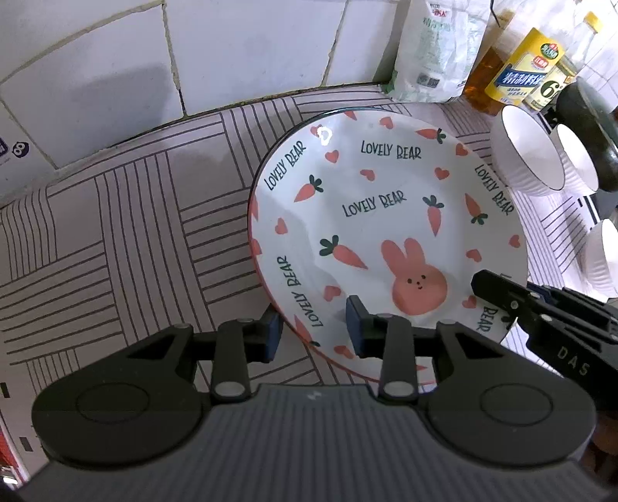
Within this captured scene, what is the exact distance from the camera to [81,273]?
170 mm

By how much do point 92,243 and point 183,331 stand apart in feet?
0.52

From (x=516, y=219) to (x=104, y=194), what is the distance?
32.3 cm

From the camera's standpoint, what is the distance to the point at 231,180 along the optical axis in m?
0.22

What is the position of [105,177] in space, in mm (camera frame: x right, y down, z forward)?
(-171, -55, 195)

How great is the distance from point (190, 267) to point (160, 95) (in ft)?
0.45

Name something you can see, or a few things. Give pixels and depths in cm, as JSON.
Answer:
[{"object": "white rabbit-and-carrot plate", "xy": [386, 216], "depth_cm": 19.6}]

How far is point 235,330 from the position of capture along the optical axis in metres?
0.09

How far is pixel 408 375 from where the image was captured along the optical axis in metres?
0.07

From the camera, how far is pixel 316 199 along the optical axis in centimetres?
18.7

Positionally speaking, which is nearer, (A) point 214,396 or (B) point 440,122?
(A) point 214,396

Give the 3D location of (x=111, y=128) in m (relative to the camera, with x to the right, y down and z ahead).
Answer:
(-0.165, -0.095, 0.186)

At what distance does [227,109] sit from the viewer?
9.26 inches

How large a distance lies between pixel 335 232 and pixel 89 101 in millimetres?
206

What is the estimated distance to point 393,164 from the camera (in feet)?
0.67

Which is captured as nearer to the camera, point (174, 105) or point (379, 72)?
point (174, 105)

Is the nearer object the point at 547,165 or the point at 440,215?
the point at 440,215

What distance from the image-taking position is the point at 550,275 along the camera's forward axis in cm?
25.3
